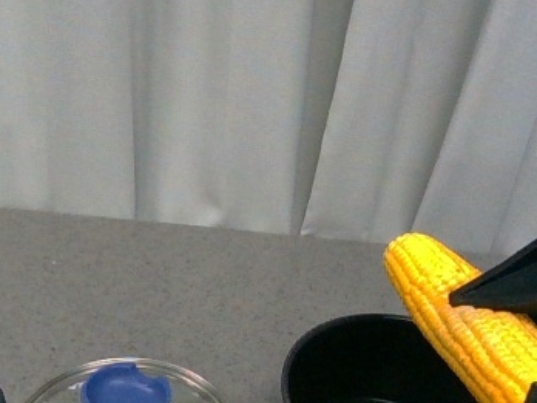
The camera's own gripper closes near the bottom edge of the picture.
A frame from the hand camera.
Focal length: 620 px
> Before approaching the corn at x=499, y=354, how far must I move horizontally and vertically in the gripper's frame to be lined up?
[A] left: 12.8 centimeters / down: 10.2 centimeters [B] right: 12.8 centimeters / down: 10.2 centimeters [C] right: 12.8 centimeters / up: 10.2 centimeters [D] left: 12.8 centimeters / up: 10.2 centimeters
B
